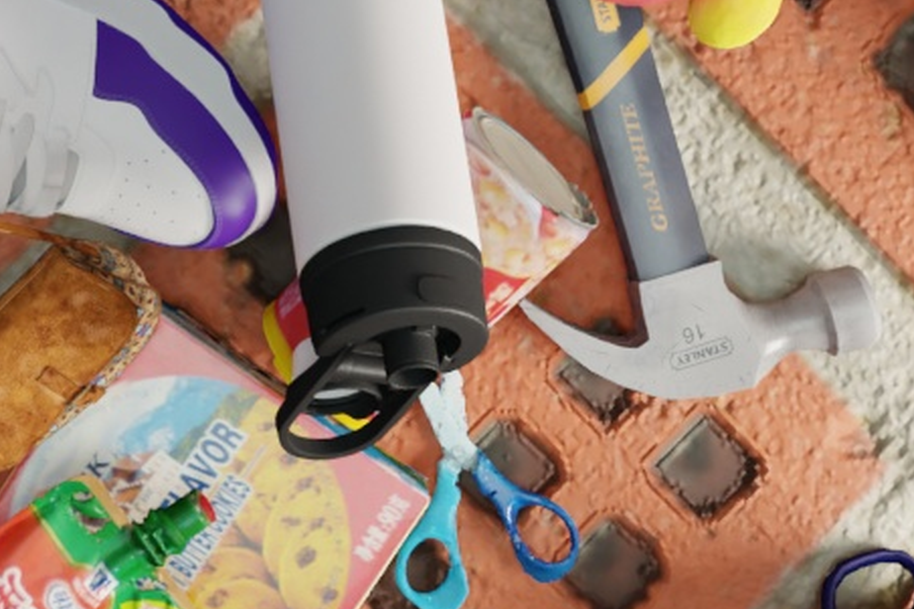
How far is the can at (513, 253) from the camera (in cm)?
71.9
